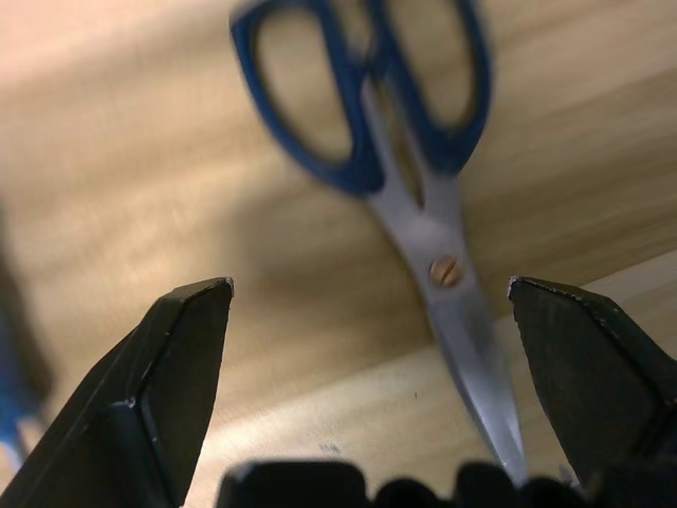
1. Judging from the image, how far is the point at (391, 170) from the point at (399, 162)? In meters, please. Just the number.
0.004
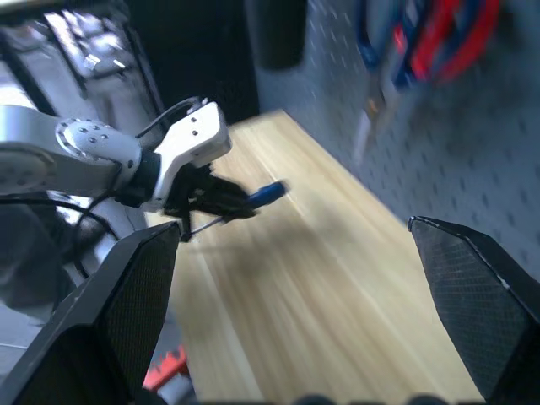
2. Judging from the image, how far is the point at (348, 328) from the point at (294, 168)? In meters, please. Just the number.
0.245
